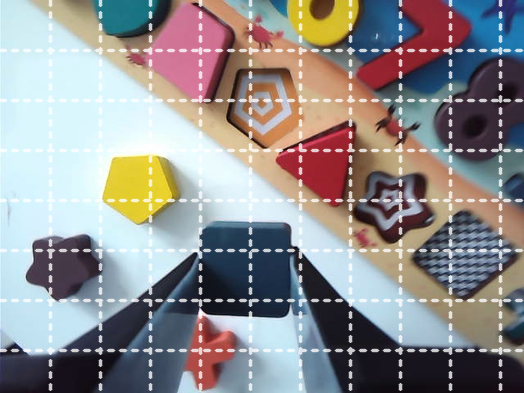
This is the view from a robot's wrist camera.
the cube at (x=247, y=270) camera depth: 111 mm
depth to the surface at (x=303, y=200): 183 mm
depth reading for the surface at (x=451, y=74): 149 mm
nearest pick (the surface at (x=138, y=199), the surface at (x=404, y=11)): the surface at (x=404, y=11)
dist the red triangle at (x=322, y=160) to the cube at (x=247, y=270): 73 mm
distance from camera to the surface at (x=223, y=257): 112 mm
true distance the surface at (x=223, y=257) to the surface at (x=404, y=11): 115 mm
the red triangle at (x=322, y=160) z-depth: 166 mm
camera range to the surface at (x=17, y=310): 210 mm
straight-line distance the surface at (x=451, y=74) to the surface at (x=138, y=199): 150 mm
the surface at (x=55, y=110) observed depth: 191 mm
